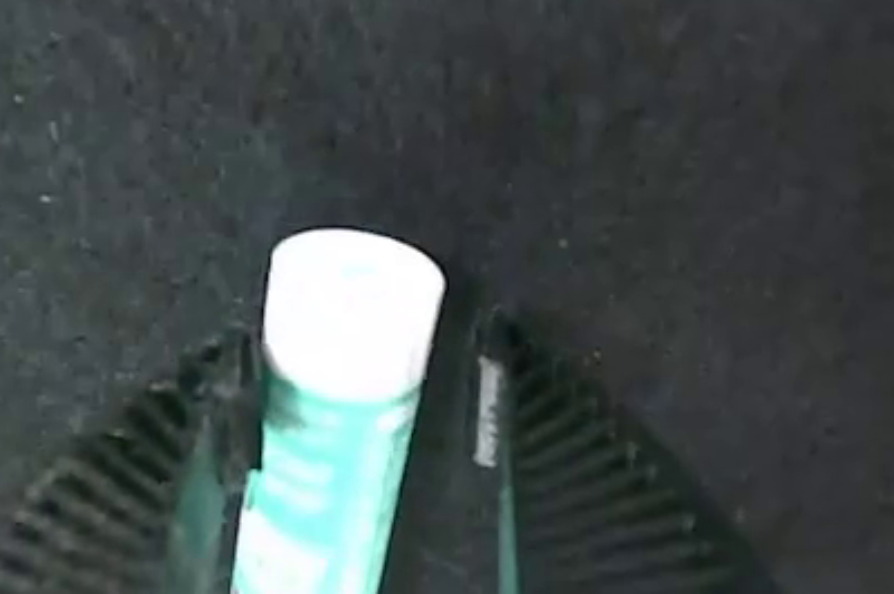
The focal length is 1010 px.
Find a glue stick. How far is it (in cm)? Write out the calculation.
Pixel: (322, 483)
Endpoints: (245, 495), (393, 515)
Apparent span = √((393 − 245)² + (515 − 495)²) = 149 px
Real span ≈ 1.9 cm
Depth = focal length × real span / apparent span = 1010 × 1.9 / 149 = 12.9 cm
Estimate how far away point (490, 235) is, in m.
0.122
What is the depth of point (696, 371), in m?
0.129
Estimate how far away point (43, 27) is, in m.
0.113
